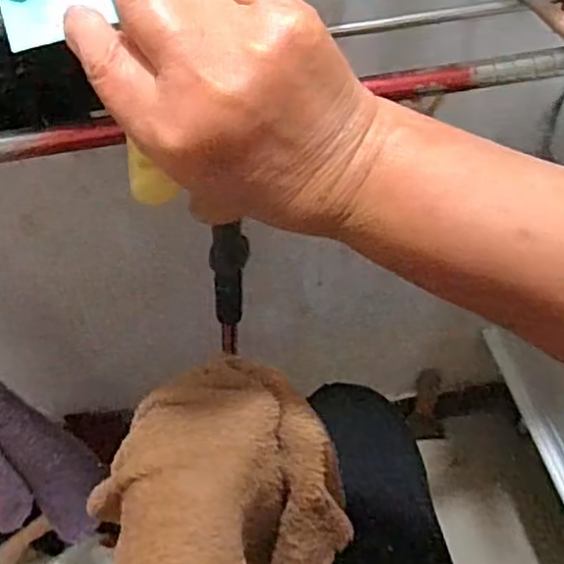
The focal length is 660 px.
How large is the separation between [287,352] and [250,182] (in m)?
0.658

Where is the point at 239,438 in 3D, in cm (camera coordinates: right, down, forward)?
(-2.5, 8.0, 37.6)

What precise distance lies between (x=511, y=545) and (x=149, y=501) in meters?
0.921

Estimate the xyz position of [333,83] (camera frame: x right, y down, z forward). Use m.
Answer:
(0.020, -0.080, 0.254)

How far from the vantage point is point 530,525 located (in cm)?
114.9

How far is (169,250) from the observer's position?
72.7cm

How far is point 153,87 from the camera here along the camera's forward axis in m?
0.240

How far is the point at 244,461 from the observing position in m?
0.379

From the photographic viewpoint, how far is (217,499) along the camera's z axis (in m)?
0.371

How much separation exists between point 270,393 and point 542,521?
2.966ft

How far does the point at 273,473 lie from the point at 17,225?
1.294ft

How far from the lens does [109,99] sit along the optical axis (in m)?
0.247

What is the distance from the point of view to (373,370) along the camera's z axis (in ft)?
3.440

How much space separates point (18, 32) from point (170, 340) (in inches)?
22.03

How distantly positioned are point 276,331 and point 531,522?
1.873ft

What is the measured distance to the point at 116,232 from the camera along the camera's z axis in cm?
69.3

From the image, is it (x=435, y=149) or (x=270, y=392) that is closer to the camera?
(x=435, y=149)

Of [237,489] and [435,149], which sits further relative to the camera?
[237,489]

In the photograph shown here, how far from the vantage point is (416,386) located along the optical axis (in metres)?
1.139

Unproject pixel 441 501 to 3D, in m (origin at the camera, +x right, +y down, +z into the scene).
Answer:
(0.248, 0.337, 1.177)
